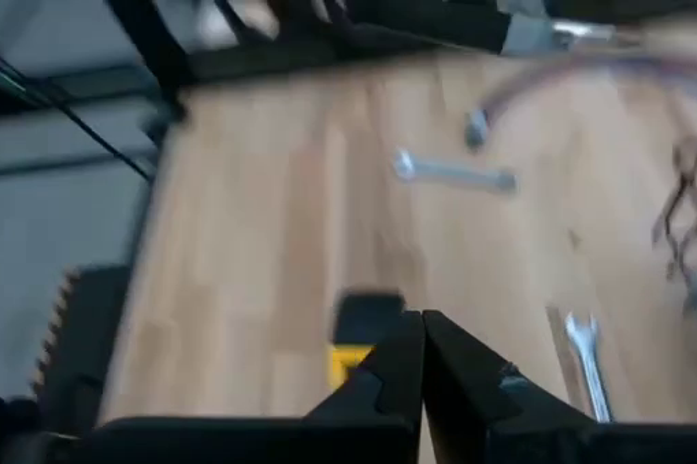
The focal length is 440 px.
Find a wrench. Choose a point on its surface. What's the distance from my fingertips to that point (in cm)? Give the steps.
Where the fingertips would meet: at (421, 324), depth ≈ 10.9 cm
Wrench: at (414, 169), depth ≈ 43.9 cm
Ahead = object depth − fingertip depth = 43.9 − 10.9 = 33.0 cm
Right of the fingertips ≈ 2.5 cm
Down from the fingertips ≈ -9.8 cm
Distance = √(ahead² + right² + down²) = √(33.0² + 2.5² + (-9.8)²) = 34.5 cm
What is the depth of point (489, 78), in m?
0.49
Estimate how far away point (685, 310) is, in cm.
33.5
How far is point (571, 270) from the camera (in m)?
0.36
